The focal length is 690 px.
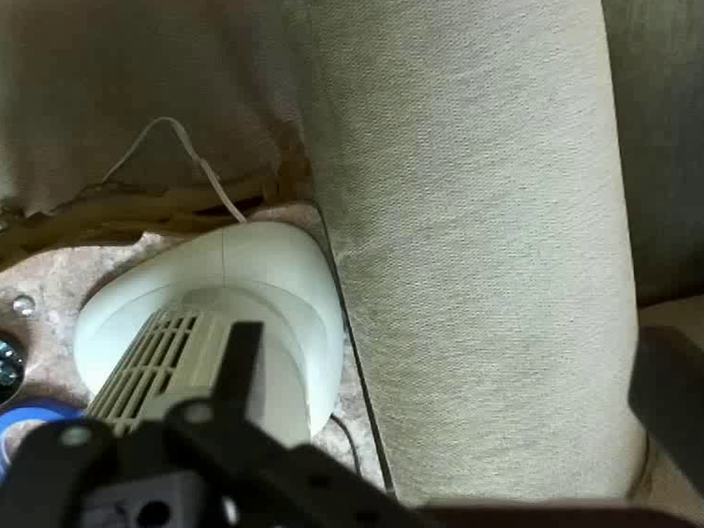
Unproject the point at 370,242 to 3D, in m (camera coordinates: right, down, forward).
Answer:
(0.015, -0.018, 0.601)

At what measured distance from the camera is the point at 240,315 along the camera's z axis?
55.3 centimetres

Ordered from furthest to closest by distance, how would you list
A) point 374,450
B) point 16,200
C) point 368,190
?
point 16,200 > point 374,450 > point 368,190

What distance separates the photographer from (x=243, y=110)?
1.154m

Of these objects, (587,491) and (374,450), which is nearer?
(587,491)

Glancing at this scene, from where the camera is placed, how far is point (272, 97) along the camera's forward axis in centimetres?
115.4

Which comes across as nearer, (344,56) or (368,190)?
(344,56)

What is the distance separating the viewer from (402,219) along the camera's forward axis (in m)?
0.577

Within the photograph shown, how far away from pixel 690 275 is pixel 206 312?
63.3 centimetres

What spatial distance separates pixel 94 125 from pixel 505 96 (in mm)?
814

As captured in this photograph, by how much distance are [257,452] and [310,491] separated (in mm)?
13

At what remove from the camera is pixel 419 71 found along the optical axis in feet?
1.750

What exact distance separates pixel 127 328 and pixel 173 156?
1.892 ft

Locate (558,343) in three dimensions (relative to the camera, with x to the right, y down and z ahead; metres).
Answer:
(0.179, 0.069, 0.606)

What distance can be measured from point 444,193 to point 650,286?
432 mm

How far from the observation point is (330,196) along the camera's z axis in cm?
62.5

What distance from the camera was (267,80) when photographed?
1.146 m

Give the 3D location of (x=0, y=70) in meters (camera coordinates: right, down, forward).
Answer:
(-0.573, -0.315, 1.098)

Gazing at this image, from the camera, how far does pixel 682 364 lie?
14.3cm

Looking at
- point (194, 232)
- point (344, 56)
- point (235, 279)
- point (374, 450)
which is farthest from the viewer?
point (374, 450)

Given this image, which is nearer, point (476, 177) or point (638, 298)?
point (476, 177)

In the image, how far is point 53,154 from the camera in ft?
3.737

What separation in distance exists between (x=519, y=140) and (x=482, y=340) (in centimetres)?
16.8
